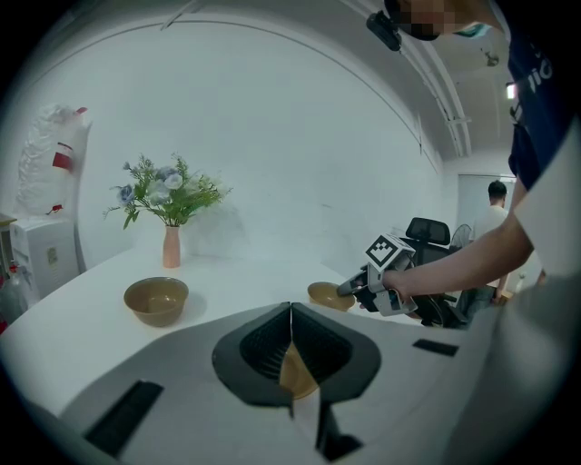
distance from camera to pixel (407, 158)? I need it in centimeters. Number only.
95.1
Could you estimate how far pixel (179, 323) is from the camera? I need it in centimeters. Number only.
17.8
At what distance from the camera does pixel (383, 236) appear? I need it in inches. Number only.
10.1
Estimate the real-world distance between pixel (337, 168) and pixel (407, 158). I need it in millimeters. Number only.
956
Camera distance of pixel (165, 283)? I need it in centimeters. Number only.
21.2
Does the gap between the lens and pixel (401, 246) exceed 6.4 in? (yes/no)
Yes.
